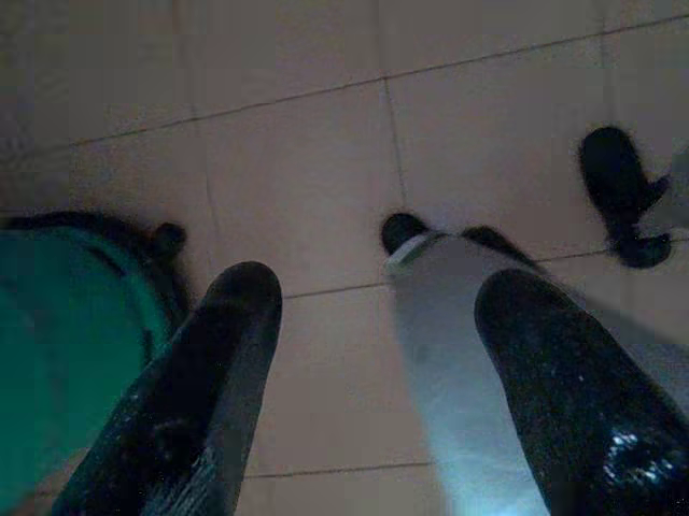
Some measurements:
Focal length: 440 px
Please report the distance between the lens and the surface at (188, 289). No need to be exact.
about 0.68 meters
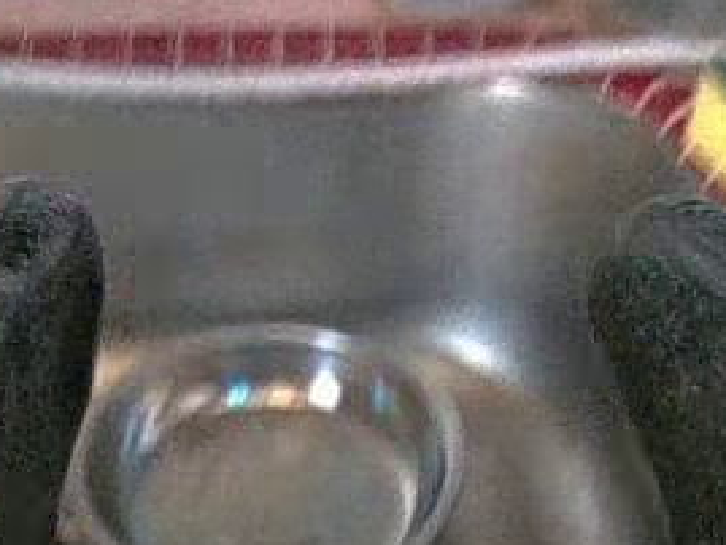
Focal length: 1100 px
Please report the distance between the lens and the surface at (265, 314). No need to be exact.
about 0.45 meters
